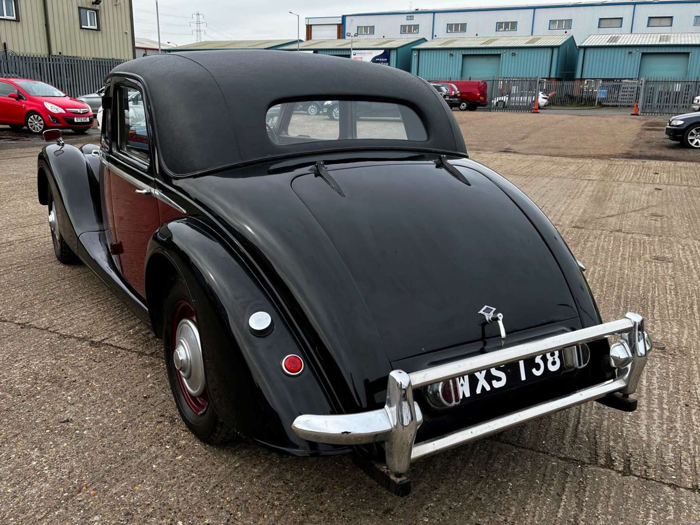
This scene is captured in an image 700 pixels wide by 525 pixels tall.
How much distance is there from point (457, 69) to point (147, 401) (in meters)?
44.8

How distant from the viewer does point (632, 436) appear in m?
2.63

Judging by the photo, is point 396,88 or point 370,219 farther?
point 396,88

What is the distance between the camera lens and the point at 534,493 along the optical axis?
227cm

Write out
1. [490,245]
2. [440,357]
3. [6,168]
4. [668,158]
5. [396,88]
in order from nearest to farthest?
1. [440,357]
2. [490,245]
3. [396,88]
4. [6,168]
5. [668,158]

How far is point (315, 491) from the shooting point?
2270 mm

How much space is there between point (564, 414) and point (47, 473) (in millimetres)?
2247

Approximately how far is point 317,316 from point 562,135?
16.5 metres

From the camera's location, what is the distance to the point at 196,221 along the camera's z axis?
2.54 m

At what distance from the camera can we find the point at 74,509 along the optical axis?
6.98 ft

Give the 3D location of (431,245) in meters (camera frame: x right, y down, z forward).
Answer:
(0.32, -0.07, 2.38)

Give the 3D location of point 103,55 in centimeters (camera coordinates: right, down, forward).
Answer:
(-1148, -962, 2775)

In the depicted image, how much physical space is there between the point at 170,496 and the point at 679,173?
10.5m

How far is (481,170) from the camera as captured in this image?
120 inches

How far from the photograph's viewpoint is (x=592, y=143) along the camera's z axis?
590 inches

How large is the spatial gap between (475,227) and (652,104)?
98.2 feet

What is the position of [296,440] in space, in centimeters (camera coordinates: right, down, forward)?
(-18, 58, 196)

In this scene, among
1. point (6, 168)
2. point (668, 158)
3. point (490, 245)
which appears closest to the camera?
point (490, 245)

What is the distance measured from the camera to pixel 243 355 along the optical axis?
6.83ft

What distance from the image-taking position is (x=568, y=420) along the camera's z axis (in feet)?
9.04

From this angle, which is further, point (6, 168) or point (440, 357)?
point (6, 168)

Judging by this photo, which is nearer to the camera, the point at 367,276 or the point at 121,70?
the point at 367,276

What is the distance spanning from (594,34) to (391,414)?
58913 millimetres
